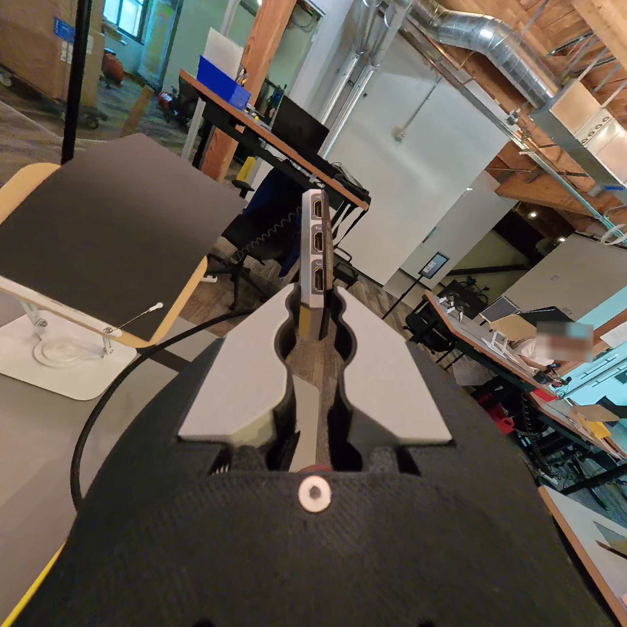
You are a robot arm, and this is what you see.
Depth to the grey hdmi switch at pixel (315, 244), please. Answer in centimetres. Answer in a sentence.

The z-distance from the camera to the grey hdmi switch at pixel (315, 244) is 14.4 centimetres.

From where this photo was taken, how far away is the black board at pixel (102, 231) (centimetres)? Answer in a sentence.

From the viewpoint of this photo, the black board at pixel (102, 231) is 49.0 centimetres away.

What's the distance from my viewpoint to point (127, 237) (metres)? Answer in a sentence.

Point (127, 237) has a depth from the camera of 0.504 metres.

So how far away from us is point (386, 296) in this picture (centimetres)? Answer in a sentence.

Along the camera's viewing axis, point (386, 296) is 497.0 centimetres out.

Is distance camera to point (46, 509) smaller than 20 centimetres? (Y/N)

N

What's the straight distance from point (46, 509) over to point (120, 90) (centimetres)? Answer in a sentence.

The direct distance between point (46, 509) and point (120, 90) works out to 628.8 centimetres.

